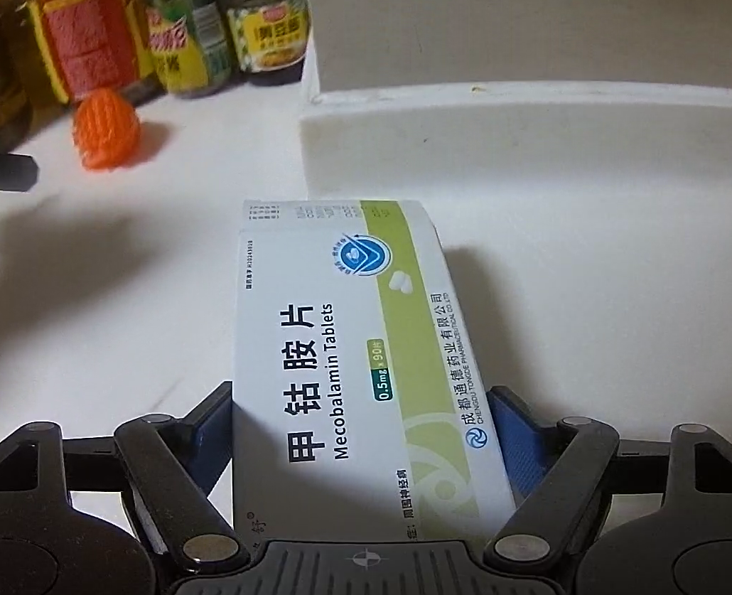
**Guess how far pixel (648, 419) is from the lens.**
17.8 cm

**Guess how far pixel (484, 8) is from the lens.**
22.0 cm

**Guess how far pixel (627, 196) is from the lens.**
26.9 cm

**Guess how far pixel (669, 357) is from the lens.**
19.6 cm

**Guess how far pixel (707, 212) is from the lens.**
25.8 cm

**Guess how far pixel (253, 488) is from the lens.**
11.0 cm

